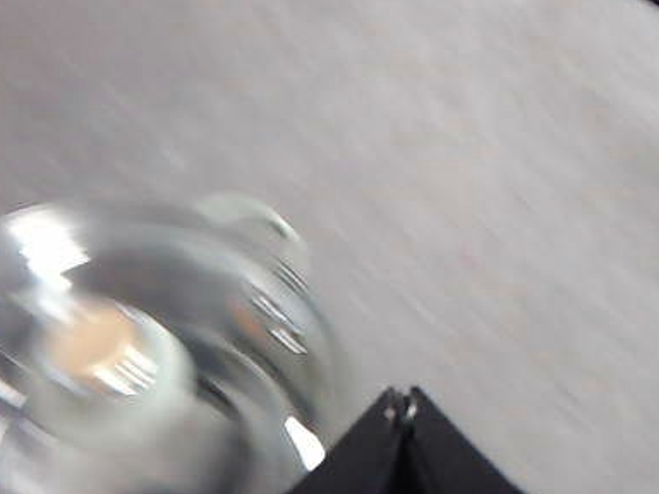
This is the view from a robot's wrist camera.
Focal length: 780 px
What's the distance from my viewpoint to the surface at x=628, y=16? The surface at x=628, y=16 sits about 34.2 inches away.
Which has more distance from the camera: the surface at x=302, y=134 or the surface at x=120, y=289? The surface at x=302, y=134, I'd say.
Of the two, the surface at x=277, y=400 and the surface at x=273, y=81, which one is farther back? The surface at x=273, y=81.
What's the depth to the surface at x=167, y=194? Around 26.1 inches.
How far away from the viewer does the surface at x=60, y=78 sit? About 28.7 inches from the camera.
